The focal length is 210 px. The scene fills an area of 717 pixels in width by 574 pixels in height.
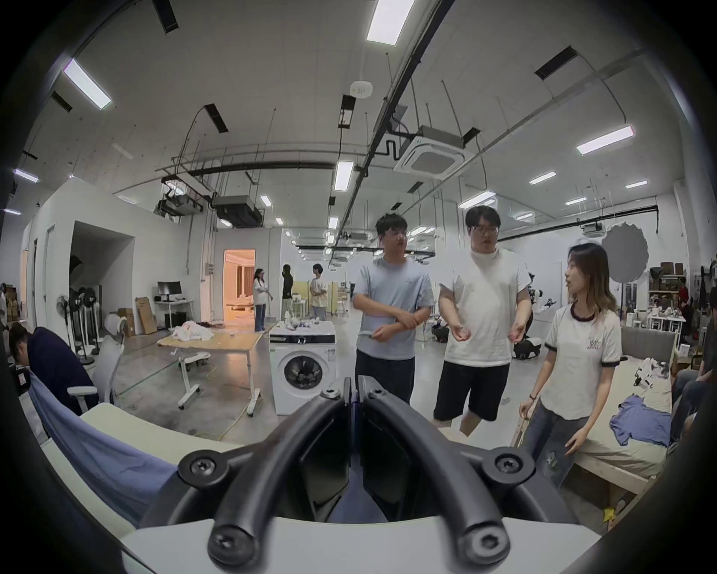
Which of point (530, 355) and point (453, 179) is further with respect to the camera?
point (453, 179)

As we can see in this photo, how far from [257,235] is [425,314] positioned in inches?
255.88

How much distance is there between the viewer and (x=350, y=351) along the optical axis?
4112 mm

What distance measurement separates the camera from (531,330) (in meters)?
3.309

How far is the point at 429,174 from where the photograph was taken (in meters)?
3.377

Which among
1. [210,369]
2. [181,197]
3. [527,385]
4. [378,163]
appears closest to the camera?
[527,385]

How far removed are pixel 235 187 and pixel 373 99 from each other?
553.4 centimetres

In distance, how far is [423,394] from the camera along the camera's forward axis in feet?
7.596

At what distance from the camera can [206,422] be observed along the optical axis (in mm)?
1345

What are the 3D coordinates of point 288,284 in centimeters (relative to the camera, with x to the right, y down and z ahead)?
(-166.2, -7.3, 484.5)

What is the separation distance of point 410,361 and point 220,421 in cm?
178.6

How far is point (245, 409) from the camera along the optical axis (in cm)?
172.0

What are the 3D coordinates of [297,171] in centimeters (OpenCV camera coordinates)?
(-218.1, -409.4, 659.8)

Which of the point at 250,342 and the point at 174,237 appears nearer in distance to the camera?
the point at 250,342

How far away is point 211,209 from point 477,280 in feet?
24.037

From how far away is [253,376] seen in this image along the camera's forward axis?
2.613 meters

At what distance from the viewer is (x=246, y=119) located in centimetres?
369.6

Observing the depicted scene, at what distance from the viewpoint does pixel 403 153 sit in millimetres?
2861

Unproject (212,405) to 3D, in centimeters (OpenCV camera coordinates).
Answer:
(-153.1, 122.8, 165.2)

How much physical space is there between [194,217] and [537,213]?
44.537 feet

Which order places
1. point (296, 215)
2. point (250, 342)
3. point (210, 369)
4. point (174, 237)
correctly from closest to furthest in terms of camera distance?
point (250, 342) → point (210, 369) → point (174, 237) → point (296, 215)

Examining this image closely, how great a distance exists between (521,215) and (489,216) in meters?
9.734

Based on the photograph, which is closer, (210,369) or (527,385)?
(527,385)
